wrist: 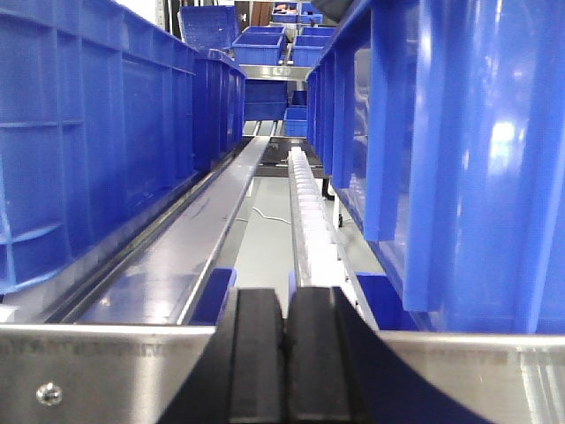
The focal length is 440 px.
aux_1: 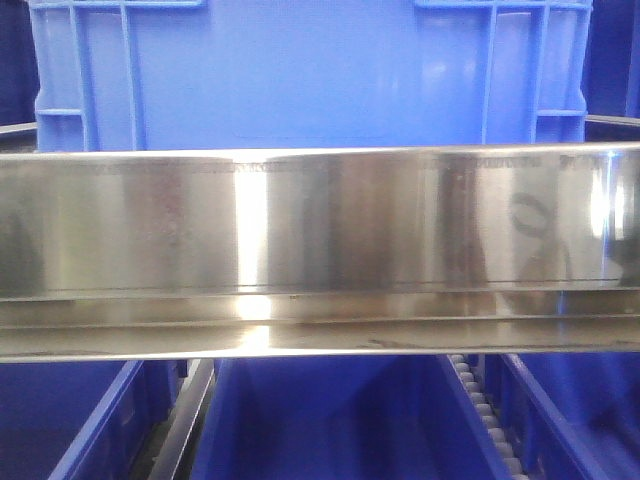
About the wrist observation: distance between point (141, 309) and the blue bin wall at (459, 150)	0.17 m
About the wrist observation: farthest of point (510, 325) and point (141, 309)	point (141, 309)
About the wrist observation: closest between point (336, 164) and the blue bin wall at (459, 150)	the blue bin wall at (459, 150)
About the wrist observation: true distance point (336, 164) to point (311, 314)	0.40 m
